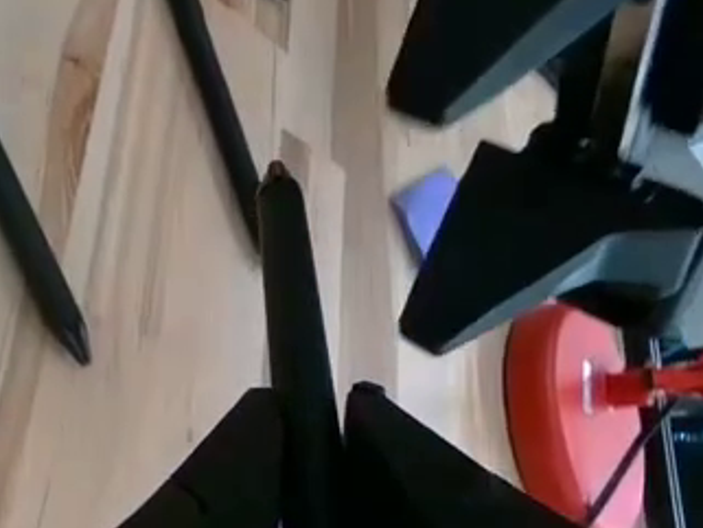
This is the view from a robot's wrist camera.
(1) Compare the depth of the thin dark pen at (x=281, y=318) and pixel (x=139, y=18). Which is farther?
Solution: pixel (x=139, y=18)
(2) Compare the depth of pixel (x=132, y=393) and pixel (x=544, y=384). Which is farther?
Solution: pixel (x=544, y=384)
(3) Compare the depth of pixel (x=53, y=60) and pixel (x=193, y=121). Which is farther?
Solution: pixel (x=193, y=121)
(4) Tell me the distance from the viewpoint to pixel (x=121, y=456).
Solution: 0.204 metres
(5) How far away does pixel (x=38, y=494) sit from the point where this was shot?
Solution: 0.180 metres
